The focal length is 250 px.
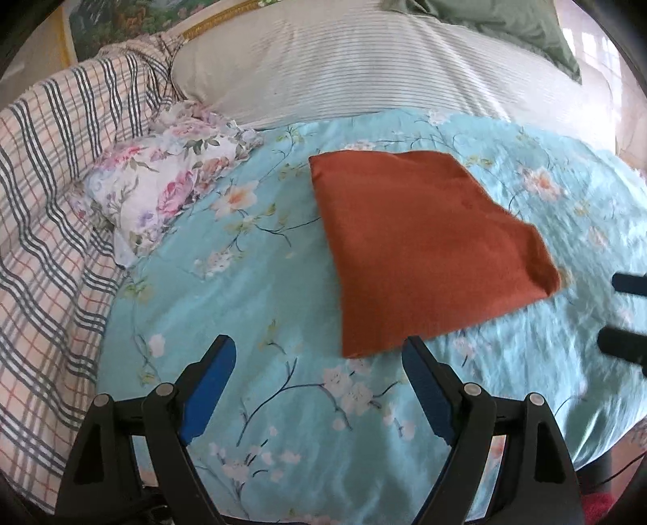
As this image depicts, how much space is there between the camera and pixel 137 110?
38.4cm

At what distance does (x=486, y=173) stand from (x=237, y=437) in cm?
51.9

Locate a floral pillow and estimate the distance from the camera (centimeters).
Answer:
[161, 194], 39.8 centimeters

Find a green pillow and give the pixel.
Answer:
(526, 28)

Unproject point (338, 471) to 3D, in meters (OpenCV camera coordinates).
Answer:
(0.014, 0.151, 0.144)

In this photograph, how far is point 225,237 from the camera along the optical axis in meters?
0.356

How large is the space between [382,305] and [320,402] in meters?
0.094

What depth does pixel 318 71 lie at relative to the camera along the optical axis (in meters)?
0.432

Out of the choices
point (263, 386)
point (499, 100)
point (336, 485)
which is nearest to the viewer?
point (336, 485)

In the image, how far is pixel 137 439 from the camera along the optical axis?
17.6 cm

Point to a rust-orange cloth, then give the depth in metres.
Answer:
[424,246], 0.226 metres

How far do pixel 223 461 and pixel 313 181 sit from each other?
1.193ft

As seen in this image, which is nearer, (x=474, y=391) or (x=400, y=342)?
(x=474, y=391)

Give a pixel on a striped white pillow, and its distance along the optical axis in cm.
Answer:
(364, 68), 41.7 cm

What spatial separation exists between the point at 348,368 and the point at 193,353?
6.46 inches

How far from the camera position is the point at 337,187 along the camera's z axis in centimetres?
31.3

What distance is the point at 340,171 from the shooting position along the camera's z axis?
0.340 meters

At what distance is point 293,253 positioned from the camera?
0.305 m

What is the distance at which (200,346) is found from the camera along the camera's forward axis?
24.0cm

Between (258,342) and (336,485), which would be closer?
(336,485)

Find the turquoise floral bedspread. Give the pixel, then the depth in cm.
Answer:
(259, 307), 26.2 cm

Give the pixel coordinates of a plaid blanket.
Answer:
(52, 202)

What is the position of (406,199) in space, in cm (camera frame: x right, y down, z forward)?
(10.5, -8.7, 27.8)
